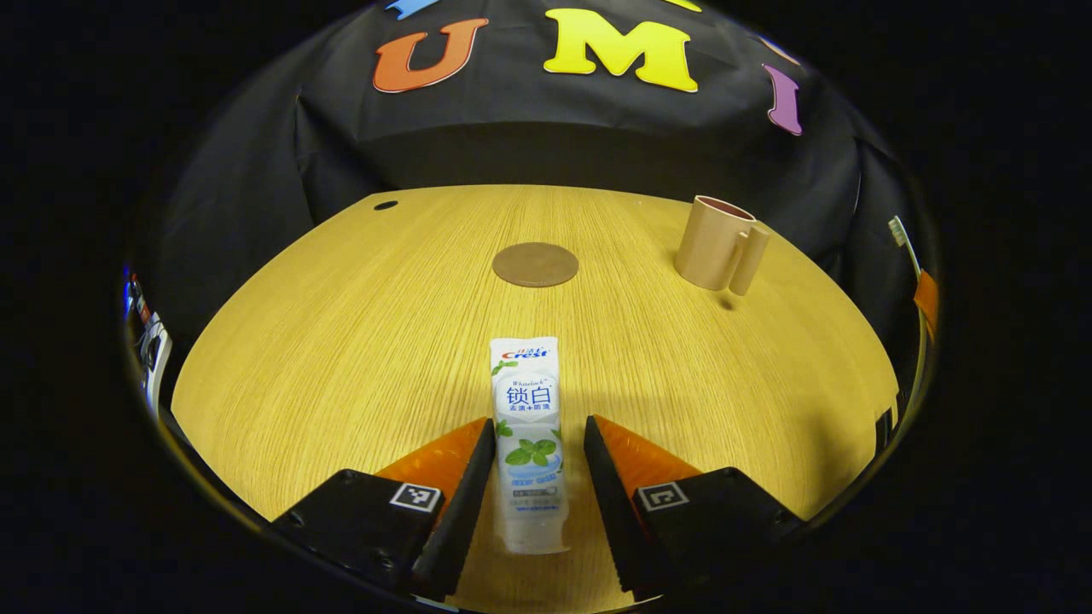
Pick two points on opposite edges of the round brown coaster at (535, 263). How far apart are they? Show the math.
Real span: about 9.6 cm
Opposite edges: (491, 265), (578, 265)
Span in the image = 578 - 491 = 87 px
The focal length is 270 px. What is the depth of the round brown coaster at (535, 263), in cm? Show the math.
Depth = focal length * real span / span in the image = 270 * 9.6 / 87 = 29.8 cm
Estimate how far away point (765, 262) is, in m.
0.362
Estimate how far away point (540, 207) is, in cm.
46.3
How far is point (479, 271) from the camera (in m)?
0.283
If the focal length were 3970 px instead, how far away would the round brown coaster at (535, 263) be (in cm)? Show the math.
Depth = focal length * real span / span in the image = 3970 * 9.6 / 87 = 438.1 cm
